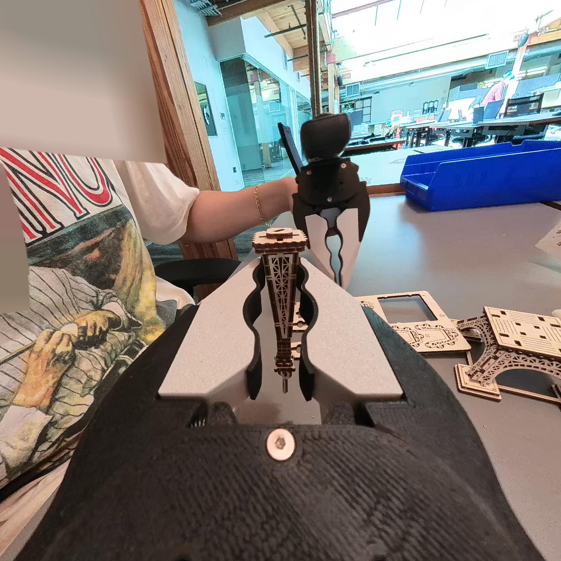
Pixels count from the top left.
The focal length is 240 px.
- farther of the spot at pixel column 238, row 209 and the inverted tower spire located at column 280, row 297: the spot at pixel column 238, row 209
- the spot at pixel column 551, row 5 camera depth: 4.0 metres
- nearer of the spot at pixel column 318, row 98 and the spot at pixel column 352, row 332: the spot at pixel column 352, row 332
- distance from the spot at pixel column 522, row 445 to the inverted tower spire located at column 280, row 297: 0.2 metres
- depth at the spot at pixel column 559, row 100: 3.7 metres
